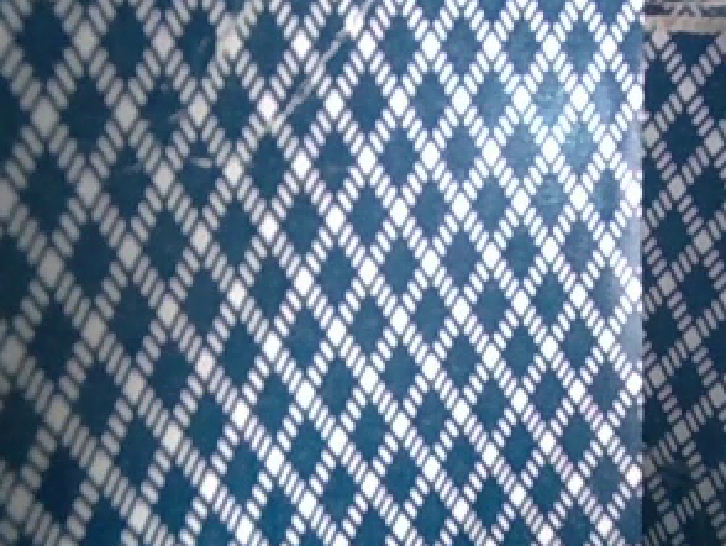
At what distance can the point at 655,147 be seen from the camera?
6.1 cm

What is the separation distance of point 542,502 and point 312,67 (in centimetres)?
3.3

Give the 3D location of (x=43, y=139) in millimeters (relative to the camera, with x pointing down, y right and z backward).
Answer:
(-6, -15, -47)

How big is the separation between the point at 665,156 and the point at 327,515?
0.031 meters

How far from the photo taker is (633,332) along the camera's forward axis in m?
0.065

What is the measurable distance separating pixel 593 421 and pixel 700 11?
0.090 feet

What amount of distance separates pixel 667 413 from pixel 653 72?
0.022 metres

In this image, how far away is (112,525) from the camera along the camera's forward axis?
2.13 inches

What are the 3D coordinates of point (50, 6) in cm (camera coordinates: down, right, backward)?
(-1.3, -1.5, -4.6)

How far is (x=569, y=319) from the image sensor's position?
0.063 metres

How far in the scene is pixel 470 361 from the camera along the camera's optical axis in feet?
0.200

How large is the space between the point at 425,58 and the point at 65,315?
0.024 meters

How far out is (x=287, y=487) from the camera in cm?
5.8

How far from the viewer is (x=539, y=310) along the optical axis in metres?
0.062

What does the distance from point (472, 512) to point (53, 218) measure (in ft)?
0.108

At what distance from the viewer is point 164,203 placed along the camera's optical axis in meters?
0.051

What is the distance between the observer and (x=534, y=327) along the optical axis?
0.204 ft

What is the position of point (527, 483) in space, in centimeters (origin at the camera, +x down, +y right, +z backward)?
(1.4, 1.1, -6.5)
